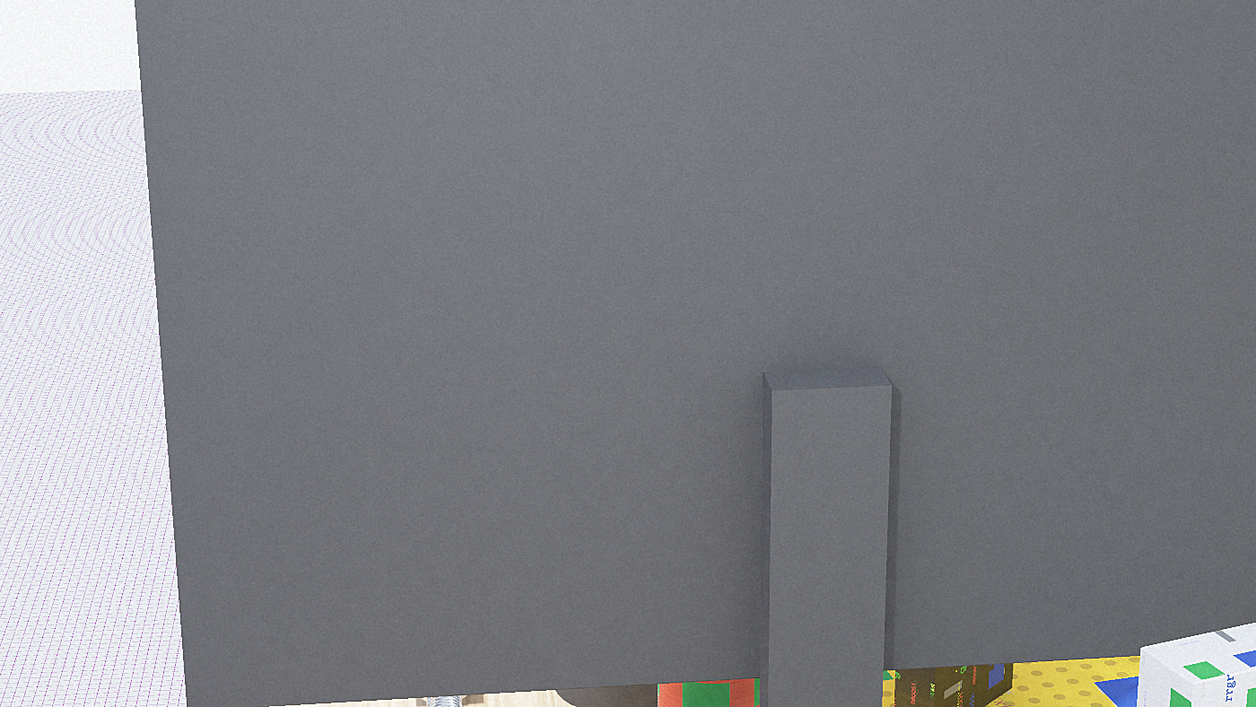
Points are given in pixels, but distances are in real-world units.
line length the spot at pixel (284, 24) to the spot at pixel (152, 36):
0.057 metres
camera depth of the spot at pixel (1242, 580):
1.212 metres
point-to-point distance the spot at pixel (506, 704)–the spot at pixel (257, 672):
0.295 metres
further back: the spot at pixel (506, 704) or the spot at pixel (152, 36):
the spot at pixel (506, 704)
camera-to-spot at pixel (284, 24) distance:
1.070 metres
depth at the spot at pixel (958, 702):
1.405 metres
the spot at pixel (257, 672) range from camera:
1.169 metres
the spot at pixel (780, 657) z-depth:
1.168 metres
